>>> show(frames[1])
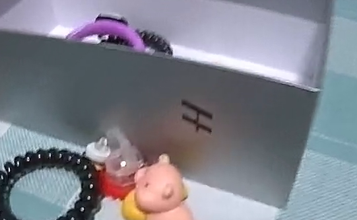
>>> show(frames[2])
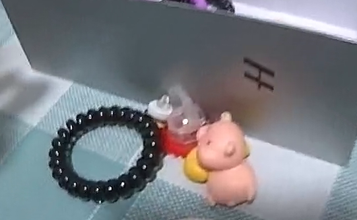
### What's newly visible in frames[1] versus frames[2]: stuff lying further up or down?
up

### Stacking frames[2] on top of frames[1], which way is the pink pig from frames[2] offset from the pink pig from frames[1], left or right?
right

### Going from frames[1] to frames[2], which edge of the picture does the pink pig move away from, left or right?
left

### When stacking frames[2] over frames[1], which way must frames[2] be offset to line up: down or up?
down

